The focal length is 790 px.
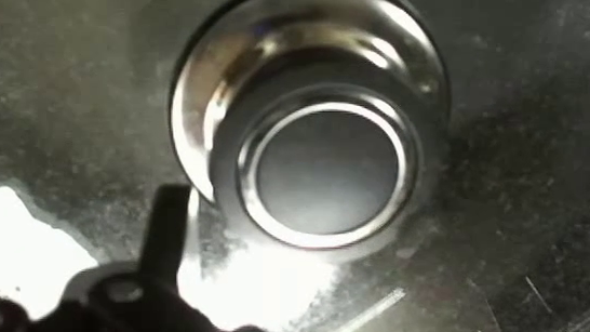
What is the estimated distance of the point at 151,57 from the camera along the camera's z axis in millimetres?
245

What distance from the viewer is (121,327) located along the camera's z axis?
0.350 feet

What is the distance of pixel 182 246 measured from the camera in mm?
130

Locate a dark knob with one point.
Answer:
[329, 172]

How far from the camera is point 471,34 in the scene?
0.25m

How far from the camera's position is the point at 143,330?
10.6 cm

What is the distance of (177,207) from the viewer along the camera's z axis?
143 millimetres
